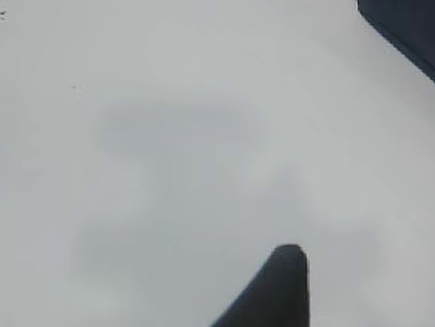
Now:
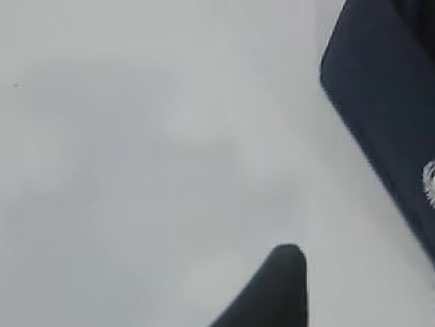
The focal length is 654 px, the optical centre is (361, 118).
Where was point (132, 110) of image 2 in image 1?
[186, 80]
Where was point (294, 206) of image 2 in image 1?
[362, 131]
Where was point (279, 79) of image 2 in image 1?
[318, 18]
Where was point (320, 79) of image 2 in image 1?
[359, 9]
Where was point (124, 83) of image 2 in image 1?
[173, 58]
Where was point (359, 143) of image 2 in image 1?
[412, 59]
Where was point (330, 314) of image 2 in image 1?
[423, 222]
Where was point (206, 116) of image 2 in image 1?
[256, 70]
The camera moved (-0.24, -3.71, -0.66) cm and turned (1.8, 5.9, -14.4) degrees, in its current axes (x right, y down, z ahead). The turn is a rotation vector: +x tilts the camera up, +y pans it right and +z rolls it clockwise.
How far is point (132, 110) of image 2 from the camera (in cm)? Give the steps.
Match in image 1: (186, 80)
Lens distortion: small
Corrected for the turn = (186, 80) rotated by (-1.8, -5.9, 14.4) degrees = (126, 47)
Shift in y = 47 - 110 = -63 px
Pixels from centre = 47 - 118 = -71 px
Depth = (focal length * move down - pixels from centre * move ahead) / shift = (654 * (-3.71) - (-71) * (-0.66)) / (-63) = (-2426.34 - 46.86) / (-63) = -2473.2 / (-63) = 39.3 cm
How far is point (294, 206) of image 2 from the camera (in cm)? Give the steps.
Match in image 1: (362, 131)
Lens distortion: small
Corrected for the turn = (362, 131) rotated by (-1.8, -5.9, 14.4) degrees = (289, 143)
Shift in y = 143 - 206 = -63 px
Pixels from centre = 143 - 118 = 25 px
Depth = (focal length * move down - pixels from centre * move ahead) / shift = (654 * (-3.71) - 25 * (-0.66)) / (-63) = (-2426.34 - (-16.5)) / (-63) = -2409.84 / (-63) = 38.3 cm
